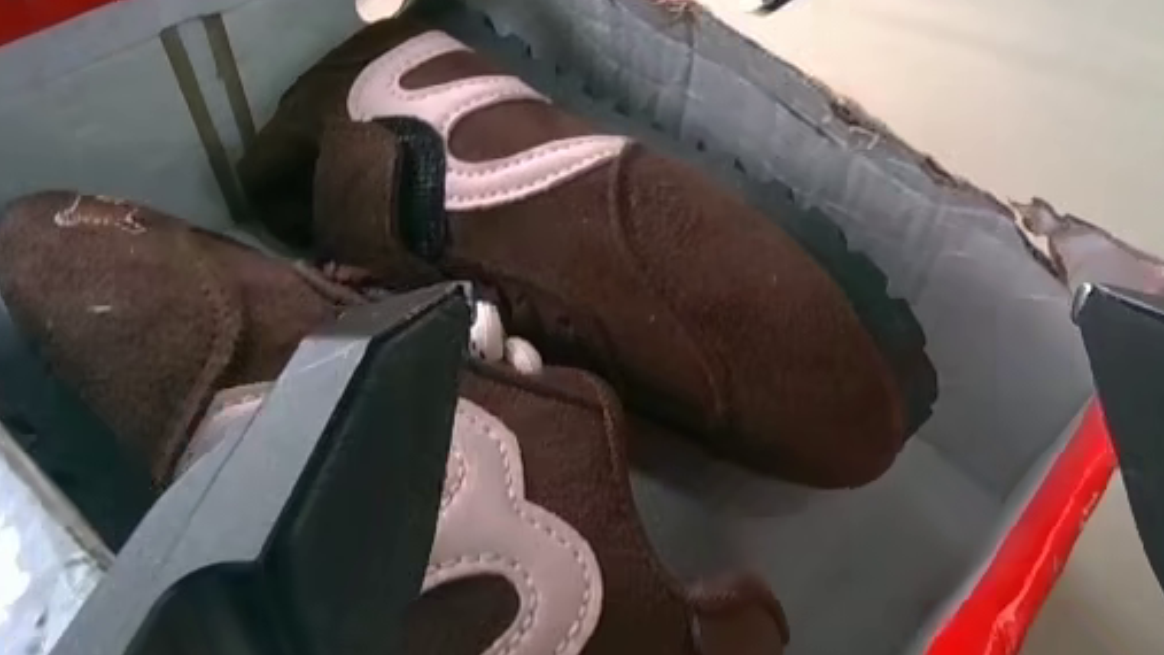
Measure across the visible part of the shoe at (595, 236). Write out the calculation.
True size ≈ 14.0 cm
Edges: (294, 87), (930, 402)
Size in pixels = √((930 - 294)² + (402 - 87)²) = 710 px
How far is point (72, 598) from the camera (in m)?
0.099
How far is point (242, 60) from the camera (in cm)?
18.4
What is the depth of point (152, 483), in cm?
12.7
